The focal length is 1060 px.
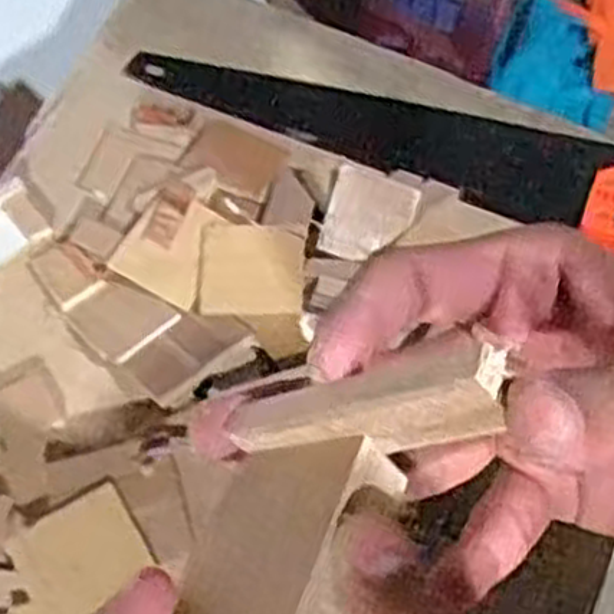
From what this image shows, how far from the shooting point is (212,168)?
81.7 cm

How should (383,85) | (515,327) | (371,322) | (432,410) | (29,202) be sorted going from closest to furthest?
(432,410), (371,322), (515,327), (29,202), (383,85)

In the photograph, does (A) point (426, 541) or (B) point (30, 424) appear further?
(B) point (30, 424)

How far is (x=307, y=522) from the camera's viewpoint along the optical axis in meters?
0.229

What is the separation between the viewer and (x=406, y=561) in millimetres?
221

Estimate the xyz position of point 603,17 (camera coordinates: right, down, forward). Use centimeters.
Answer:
(52.7, -51.5, 187.8)

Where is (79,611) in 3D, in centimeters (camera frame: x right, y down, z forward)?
(-13.9, 18.6, 64.8)

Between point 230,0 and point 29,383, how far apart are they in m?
0.388

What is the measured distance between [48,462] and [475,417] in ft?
1.696

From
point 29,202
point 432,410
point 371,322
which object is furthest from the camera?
point 29,202

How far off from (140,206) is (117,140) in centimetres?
7.8

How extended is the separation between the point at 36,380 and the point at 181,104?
260 millimetres

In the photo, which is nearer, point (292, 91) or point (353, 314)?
point (353, 314)

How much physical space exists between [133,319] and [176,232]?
0.234 feet

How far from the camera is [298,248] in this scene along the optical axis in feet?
2.500

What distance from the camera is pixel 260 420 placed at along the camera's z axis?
25.5 cm

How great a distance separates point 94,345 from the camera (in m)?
0.746

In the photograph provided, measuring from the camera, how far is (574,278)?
0.272 meters

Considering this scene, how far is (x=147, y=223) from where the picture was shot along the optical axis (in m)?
0.770

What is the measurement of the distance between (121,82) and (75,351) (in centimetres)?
24.8

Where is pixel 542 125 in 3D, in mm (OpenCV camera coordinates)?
(194, -149, 870)

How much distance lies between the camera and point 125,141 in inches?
32.97

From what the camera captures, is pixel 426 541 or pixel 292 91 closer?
pixel 426 541
